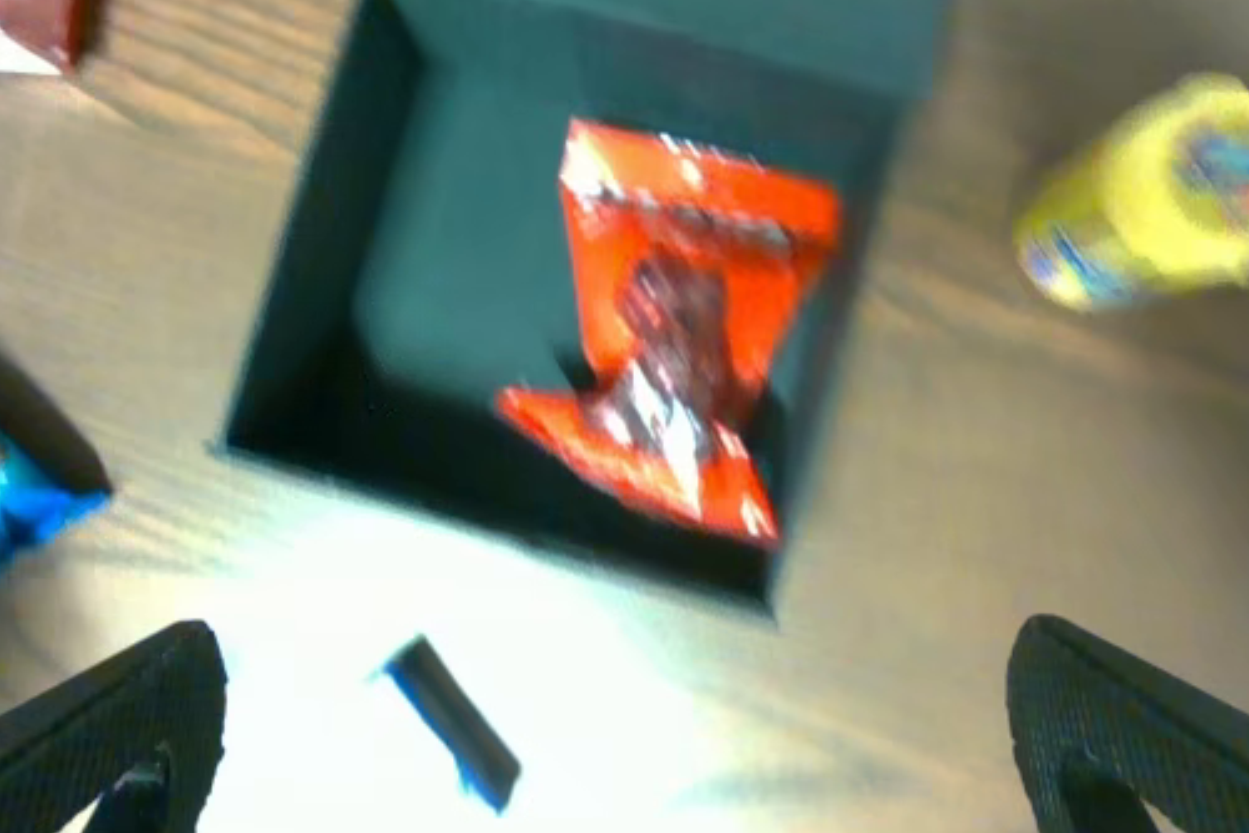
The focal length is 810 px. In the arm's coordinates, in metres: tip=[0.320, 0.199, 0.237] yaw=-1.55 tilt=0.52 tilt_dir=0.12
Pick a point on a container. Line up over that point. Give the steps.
Container: pixel (440, 218)
Spot straight below the gripper: (642, 519)
Offset right in the picture ≈ -0.087 m
Offset up in the picture ≈ 0.129 m
Picture right, in the arm's axes = (cos(yaw), sin(yaw)) = (cos(-1.55), sin(-1.55)) = (0.021, -1.000)
Picture up, in the arm's axes = (-sin(yaw), cos(yaw)) = (1.000, 0.021)
Move = offset right × picture right + offset up × picture up = -0.087 × (0.021, -1.000) + 0.129 × (1.000, 0.021) = (0.127, 0.090) m
Target = tip + move = (0.320, 0.199) + (0.127, 0.090) = (0.447, 0.289) m
Length of the move = √(0.127² + 0.090²) = 0.156 m
Lined up before the move (within 0.02 m)? 0.156 ≥ 0.02, so no
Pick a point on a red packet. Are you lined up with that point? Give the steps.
Red packet: pixel (674, 330)
Spot straight below the gripper: (642, 519)
Offset right in the picture ≈ 0.012 m
Offset up in the picture ≈ 0.072 m
Picture right, in the arm's axes = (cos(yaw), sin(yaw)) = (cos(-1.55), sin(-1.55)) = (0.021, -1.000)
Picture up, in the arm's axes = (-sin(yaw), cos(yaw)) = (1.000, 0.021)
Move = offset right × picture right + offset up × picture up = 0.012 × (0.021, -1.000) + 0.072 × (1.000, 0.021) = (0.072, -0.010) m
Target = tip + move = (0.320, 0.199) + (0.072, -0.010) = (0.392, 0.189) m
Length of the move = √(0.072² + (-0.010)²) = 0.073 m
Lined up (within 0.02 m)? 0.073 ≥ 0.02, so no
